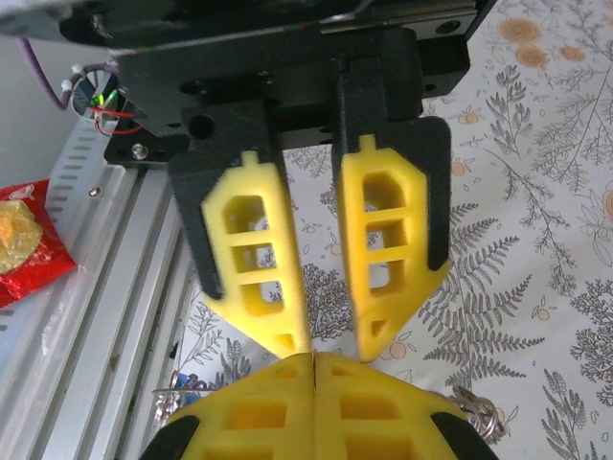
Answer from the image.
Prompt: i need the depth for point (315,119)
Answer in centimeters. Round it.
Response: 12 cm.

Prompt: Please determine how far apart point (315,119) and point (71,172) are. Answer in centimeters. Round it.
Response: 30 cm.

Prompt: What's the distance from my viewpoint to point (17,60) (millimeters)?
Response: 404 mm.

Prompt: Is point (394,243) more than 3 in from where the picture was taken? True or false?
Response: True.

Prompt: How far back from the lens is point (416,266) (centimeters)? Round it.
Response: 10 cm.

